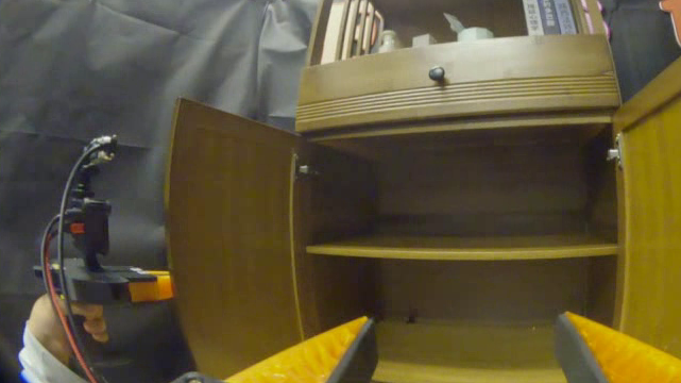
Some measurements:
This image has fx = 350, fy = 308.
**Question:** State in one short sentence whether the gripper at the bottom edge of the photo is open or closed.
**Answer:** The gripper is open.

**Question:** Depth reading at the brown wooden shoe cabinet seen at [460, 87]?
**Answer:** Close to 55.0 centimeters.

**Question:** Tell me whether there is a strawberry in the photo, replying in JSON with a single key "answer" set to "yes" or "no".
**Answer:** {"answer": "no"}

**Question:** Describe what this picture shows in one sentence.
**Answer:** A gripper with orange fingers faces a brown wooden cabinet whose two doors are open to show empty shelves, while a hand holds another orange-tipped gripper device at the left in front of a dark cloth backdrop.

